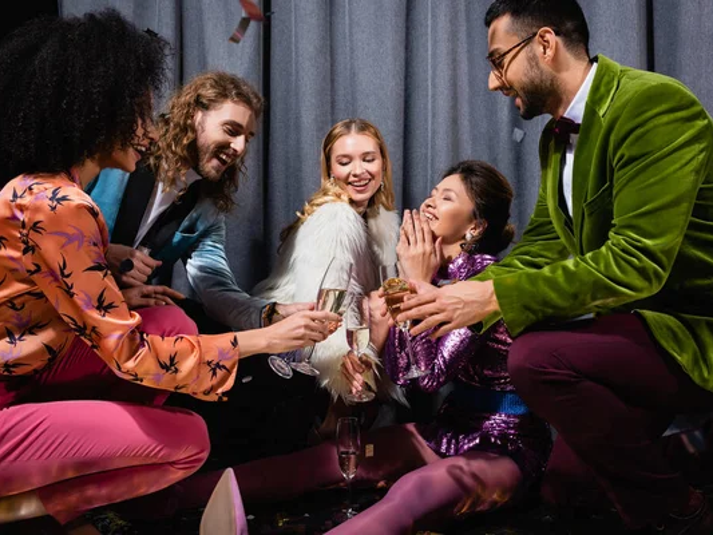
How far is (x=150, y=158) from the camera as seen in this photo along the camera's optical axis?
97.4 inches

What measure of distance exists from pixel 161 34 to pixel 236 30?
358 mm

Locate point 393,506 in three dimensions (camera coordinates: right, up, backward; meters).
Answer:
(0.08, -0.53, -1.76)

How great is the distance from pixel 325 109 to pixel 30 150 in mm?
1479

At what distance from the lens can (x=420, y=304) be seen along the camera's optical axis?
5.74ft

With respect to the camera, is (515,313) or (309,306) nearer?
(515,313)

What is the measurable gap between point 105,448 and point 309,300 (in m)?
0.95

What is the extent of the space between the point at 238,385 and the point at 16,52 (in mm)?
1270

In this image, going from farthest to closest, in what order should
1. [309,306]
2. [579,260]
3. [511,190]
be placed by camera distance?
[511,190] > [309,306] > [579,260]

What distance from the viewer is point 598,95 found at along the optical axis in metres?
1.78

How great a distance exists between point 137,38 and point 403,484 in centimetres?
117

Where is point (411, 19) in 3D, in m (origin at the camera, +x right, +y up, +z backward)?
(0.20, 0.90, -2.86)

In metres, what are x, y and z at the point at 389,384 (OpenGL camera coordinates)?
(0.11, -0.37, -2.48)

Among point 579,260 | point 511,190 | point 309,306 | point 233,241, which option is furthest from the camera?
point 233,241

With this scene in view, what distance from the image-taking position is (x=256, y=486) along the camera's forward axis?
208 cm

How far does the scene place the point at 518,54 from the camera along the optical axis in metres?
1.92

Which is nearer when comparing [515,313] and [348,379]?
[515,313]

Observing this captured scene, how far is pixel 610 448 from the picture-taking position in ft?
5.34

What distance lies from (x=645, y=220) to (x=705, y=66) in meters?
1.16

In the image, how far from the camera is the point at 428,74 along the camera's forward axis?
9.29 ft

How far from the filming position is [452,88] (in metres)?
2.78

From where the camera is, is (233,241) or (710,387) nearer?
(710,387)

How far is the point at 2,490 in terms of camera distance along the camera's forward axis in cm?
152
